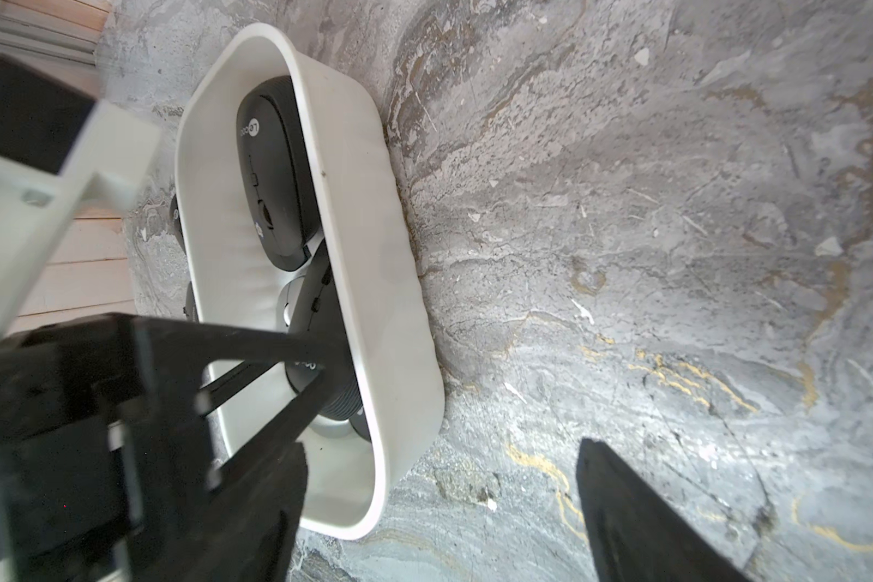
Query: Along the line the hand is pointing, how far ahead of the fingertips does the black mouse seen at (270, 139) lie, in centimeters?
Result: About 14.2 centimeters, forward only.
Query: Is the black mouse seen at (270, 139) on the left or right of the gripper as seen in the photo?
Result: Left, judging by the image.
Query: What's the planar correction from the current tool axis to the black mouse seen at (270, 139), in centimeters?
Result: You'd move 9.7 centimeters left and 5.0 centimeters up.
